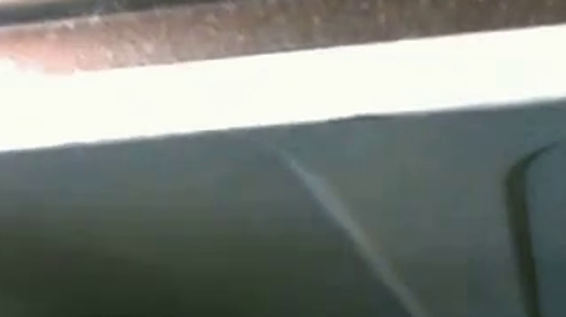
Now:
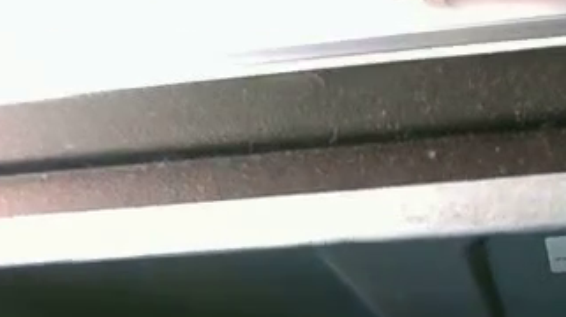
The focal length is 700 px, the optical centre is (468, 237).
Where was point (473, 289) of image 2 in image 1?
[504, 239]
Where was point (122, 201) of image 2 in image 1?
[39, 69]
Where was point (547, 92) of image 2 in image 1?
out of view
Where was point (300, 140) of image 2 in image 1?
out of view
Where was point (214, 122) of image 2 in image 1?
out of view
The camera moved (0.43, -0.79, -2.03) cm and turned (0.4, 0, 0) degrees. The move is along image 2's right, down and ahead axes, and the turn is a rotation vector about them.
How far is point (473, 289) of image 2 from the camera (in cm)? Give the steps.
Same point in image 1: (504, 239)
Lens distortion: small
With the camera's turn undone = (504, 239) rotated by (-0.4, 0, 0) degrees = (504, 244)
Disparity in y = 244 - 289 = -45 px
Pixels from centre = 244 - 237 = 7 px
Depth = (focal length · move down - pixels from centre · move ahead) / disparity = (700 · (-0.79) - 7 · (-2.03)) / (-45) = (-553 - (-14.21)) / (-45) = -538.79 / (-45) = 12.0 cm
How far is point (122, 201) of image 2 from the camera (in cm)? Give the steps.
Same point in image 1: (39, 69)
Lens distortion: small
With the camera's turn undone = (39, 69) rotated by (-0.4, 0, 0) degrees = (40, 74)
Disparity in y = 74 - 201 = -127 px
Pixels from centre = 74 - 237 = -163 px
Depth = (focal length · move down - pixels from centre · move ahead) / disparity = (700 · (-0.79) - (-163) · (-2.03)) / (-127) = (-553 - 330.89) / (-127) = -883.89 / (-127) = 7.0 cm
